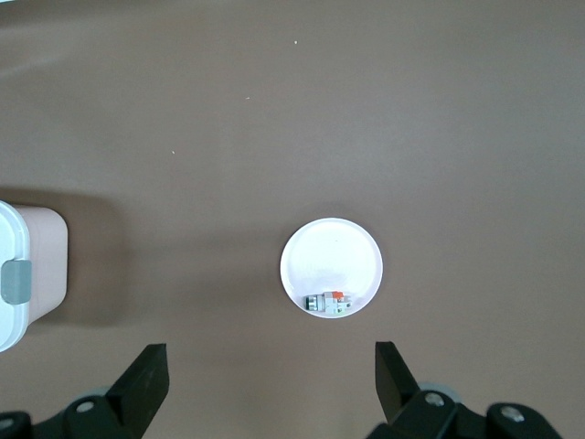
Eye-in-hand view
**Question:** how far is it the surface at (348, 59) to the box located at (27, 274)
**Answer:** Looks like 623 millimeters.

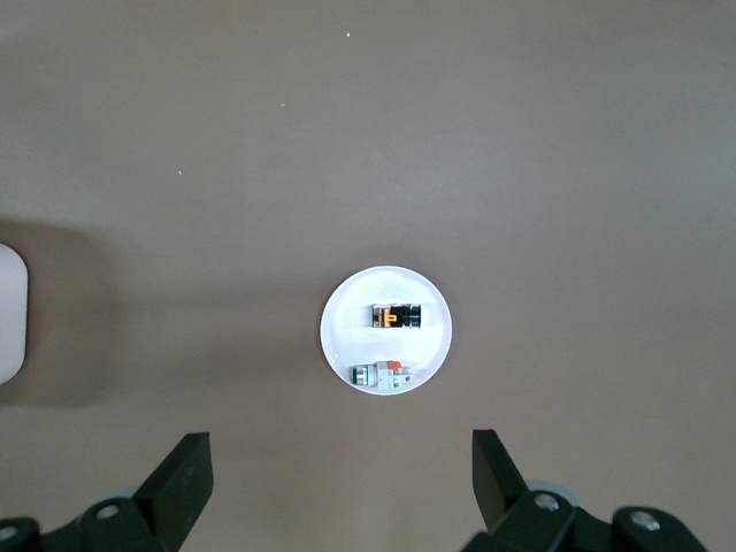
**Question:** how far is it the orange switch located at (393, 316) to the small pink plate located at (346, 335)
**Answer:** Looks like 79 millimeters.

